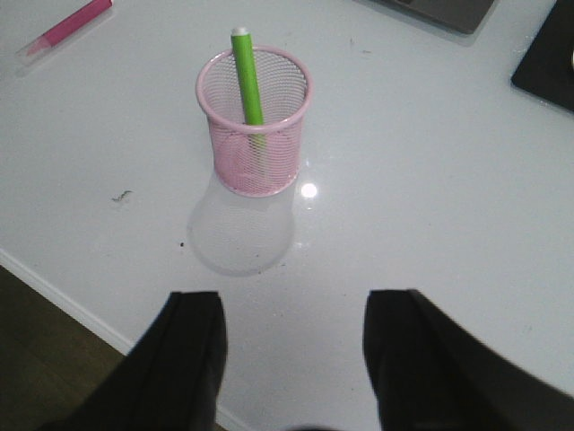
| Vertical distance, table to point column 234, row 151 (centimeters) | 6.5 |
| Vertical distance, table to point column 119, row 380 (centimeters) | 25.6 |
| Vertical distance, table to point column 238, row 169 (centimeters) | 3.9 |
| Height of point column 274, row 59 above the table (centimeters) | 9.2 |
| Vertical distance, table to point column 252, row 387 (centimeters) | 0.0 |
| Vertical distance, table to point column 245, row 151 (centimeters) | 6.8 |
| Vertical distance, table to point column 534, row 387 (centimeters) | 26.5 |
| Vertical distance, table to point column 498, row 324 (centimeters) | 0.0 |
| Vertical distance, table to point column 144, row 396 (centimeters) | 25.9 |
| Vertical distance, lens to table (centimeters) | 34.4 |
